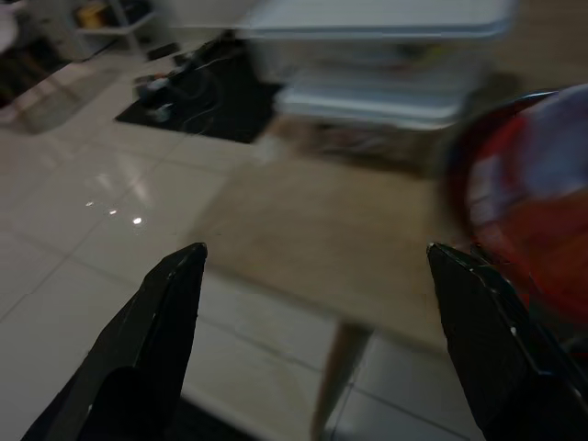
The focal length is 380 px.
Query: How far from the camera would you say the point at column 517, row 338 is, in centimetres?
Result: Seen from the camera, the point at column 517, row 338 lies at a depth of 6.7 centimetres.
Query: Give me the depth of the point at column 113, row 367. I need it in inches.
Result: In camera coordinates, the point at column 113, row 367 has a depth of 2.4 inches.
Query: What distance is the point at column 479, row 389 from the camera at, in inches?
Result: From the lens, the point at column 479, row 389 is about 3.1 inches away.
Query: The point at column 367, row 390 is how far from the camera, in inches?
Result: The point at column 367, row 390 lies at roughly 32.3 inches from the camera.
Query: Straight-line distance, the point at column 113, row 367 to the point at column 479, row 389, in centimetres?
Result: The 3D distance between the point at column 113, row 367 and the point at column 479, row 389 comes to 7.1 centimetres.
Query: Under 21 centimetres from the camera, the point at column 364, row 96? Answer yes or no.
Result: No
